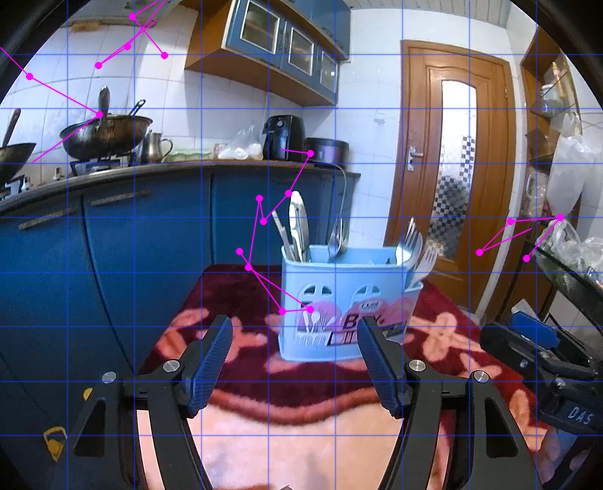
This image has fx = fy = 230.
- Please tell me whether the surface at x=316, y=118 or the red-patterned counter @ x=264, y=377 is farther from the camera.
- The surface at x=316, y=118
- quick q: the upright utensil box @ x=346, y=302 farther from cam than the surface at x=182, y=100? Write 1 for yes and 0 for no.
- 0
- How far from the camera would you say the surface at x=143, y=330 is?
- 54.0 centimeters
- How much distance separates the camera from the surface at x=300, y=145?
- 119.5 centimeters
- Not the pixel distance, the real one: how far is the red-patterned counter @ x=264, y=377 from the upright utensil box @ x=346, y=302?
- 13.3 centimeters
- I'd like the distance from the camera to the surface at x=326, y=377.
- 25.5 centimeters
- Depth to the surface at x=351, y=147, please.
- 154.9 centimeters
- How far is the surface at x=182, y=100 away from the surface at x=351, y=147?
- 119.1 centimeters
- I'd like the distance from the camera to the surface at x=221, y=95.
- 100.8 centimeters
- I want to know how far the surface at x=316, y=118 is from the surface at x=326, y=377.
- 184.6 centimeters
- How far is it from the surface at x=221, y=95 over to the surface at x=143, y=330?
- 120.1 centimeters
